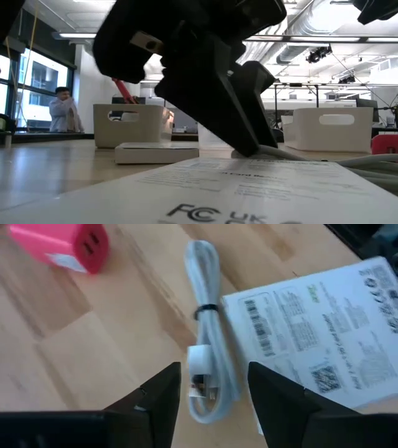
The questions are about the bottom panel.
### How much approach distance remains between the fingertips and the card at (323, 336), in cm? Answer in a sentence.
Depth-wise, along the approach, the card at (323, 336) lies in front of the fingers by 1.8 cm.

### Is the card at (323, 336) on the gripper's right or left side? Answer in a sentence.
To grasp the card at (323, 336), the jaws have to slide right.

